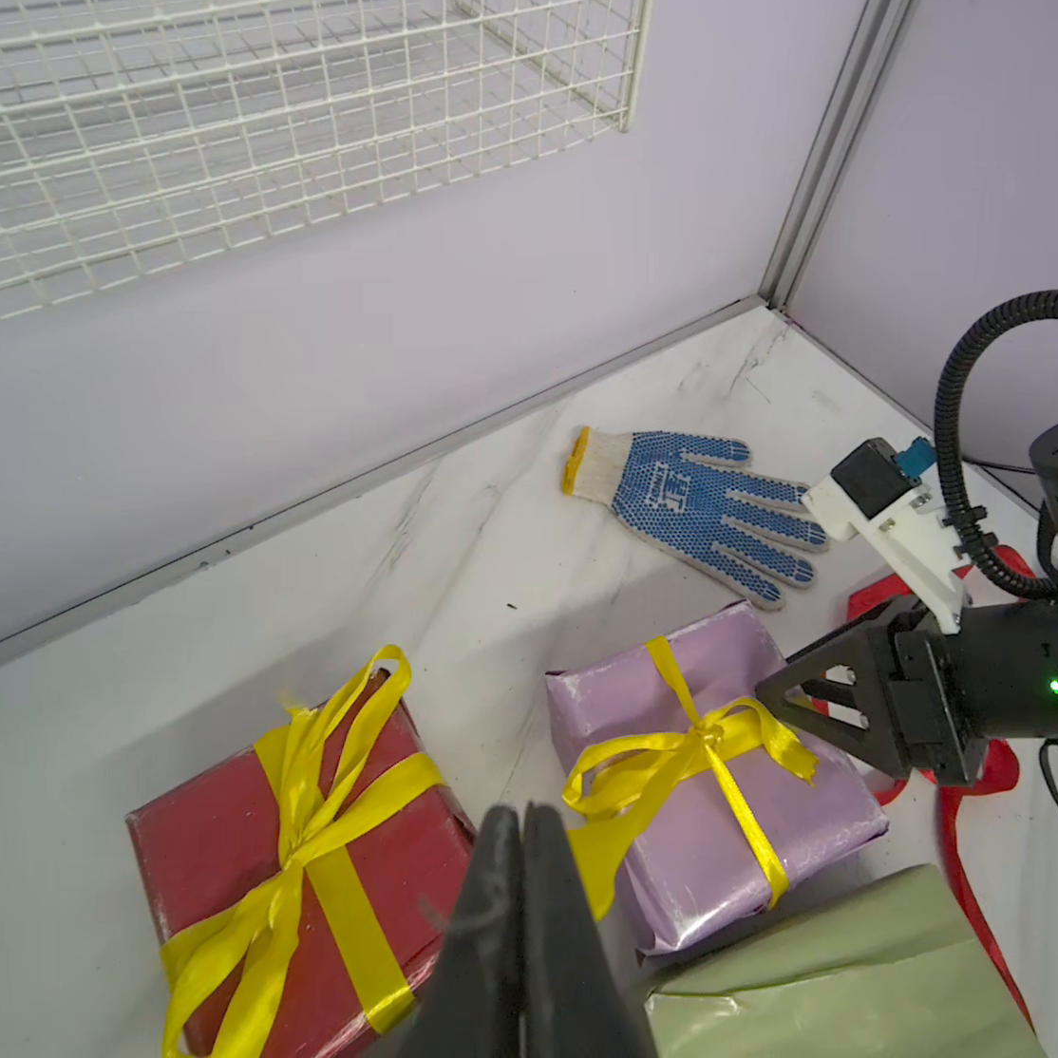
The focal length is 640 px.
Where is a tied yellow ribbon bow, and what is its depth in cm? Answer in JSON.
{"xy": [644, 763], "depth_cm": 34.0}
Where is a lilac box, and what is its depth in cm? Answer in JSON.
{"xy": [694, 881], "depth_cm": 31.0}
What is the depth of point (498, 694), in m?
0.44
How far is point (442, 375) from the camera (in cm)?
55.5
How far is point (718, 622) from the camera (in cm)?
39.6
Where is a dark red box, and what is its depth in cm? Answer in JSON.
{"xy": [207, 834], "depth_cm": 31.0}
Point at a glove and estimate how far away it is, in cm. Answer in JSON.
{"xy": [670, 481], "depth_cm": 55.4}
